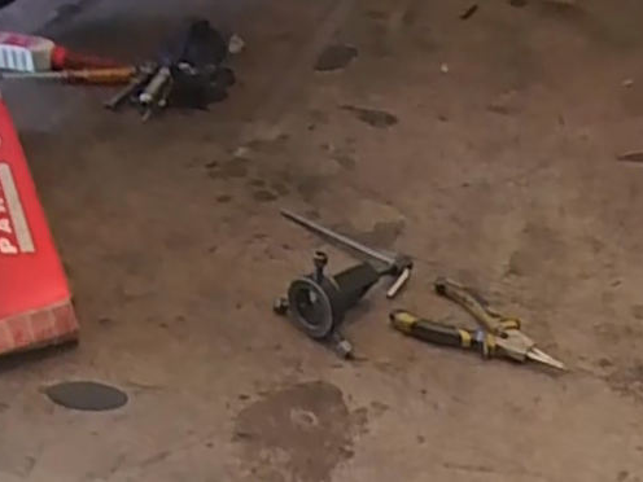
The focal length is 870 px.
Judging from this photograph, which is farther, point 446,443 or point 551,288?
point 551,288

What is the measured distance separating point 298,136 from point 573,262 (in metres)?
0.439

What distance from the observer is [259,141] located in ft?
3.892

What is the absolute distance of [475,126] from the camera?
1224 millimetres

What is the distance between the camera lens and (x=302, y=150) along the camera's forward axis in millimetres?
1154

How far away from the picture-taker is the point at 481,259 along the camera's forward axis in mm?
917

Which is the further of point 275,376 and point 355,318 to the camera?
point 355,318

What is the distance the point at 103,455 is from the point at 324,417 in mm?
176

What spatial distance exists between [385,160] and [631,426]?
51.8 cm

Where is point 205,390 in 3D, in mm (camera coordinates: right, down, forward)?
(-97, 125, 730)

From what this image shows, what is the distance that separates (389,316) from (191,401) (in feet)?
0.674

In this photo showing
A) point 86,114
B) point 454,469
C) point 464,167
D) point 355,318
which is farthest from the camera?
point 86,114

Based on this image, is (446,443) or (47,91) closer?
(446,443)

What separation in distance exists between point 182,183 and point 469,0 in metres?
0.936

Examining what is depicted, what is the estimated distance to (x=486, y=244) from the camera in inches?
37.17

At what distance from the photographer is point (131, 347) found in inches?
30.57

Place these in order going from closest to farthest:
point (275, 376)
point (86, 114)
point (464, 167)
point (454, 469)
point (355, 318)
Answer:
point (454, 469)
point (275, 376)
point (355, 318)
point (464, 167)
point (86, 114)

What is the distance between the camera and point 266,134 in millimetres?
1210

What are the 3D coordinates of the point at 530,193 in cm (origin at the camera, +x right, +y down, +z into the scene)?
(25.0, -5.6, 104.5)

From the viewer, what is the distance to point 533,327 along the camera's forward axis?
807mm

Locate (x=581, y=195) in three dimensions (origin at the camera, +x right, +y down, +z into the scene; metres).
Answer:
(0.309, -0.055, 1.043)

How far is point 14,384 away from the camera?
729mm

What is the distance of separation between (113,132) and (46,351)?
48.3 centimetres
